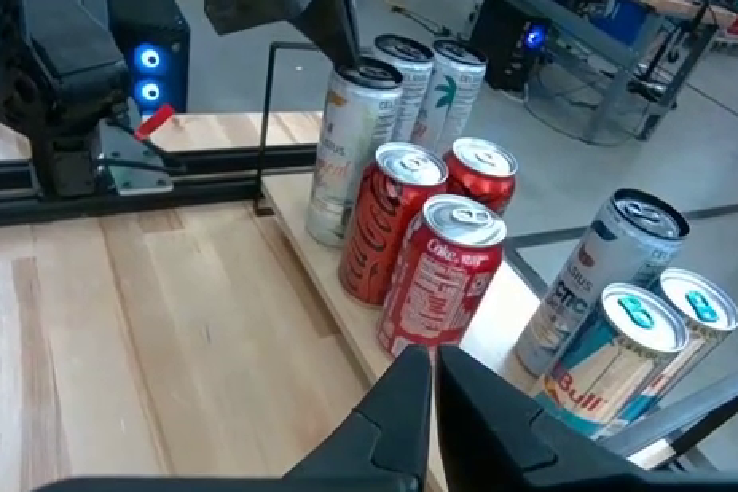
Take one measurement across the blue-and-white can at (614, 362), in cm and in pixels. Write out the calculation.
Physical size ≈ 4.8 cm
Endpoints: (574, 333), (645, 384)
Size in pixels = √((645 − 574)² + (384 − 333)²) = 87 px
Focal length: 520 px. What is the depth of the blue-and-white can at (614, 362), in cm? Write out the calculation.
Distance from the camera = focal length × physical size ÷ size in pixels = 520 × 4.8 ÷ 87 = 28.7 cm
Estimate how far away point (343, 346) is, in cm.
45.4
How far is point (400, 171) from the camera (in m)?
0.362
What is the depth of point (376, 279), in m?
0.406
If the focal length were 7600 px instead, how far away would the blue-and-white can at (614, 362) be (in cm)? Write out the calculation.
Distance from the camera = focal length × physical size ÷ size in pixels = 7600 × 4.8 ÷ 87 = 419.3 cm
